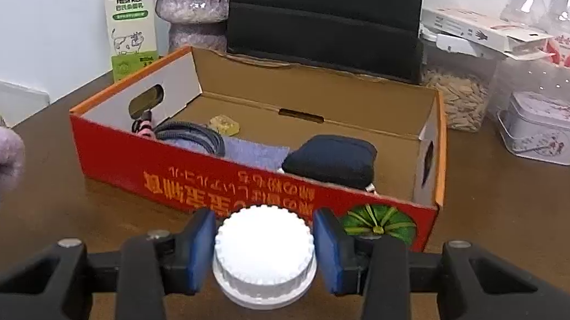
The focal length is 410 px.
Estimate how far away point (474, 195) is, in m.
0.380
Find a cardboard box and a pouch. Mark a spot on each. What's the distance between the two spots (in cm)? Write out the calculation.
Cardboard box: pixel (300, 95), depth ≈ 51.1 cm
Pouch: pixel (332, 159), depth ≈ 32.0 cm
Gap across the image ≈ 6.3 cm
Depth gap = 51.1 - 32.0 = 19.1 cm
Total distance = sqrt(gap across the image^2 + depth gap^2) = sqrt(6.3^2 + 19.1^2) = 20.1 cm
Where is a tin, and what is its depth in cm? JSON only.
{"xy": [542, 129], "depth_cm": 42.5}
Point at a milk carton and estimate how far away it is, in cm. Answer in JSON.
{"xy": [127, 3], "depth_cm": 54.7}
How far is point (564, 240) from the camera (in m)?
0.308
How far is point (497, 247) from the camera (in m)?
0.310
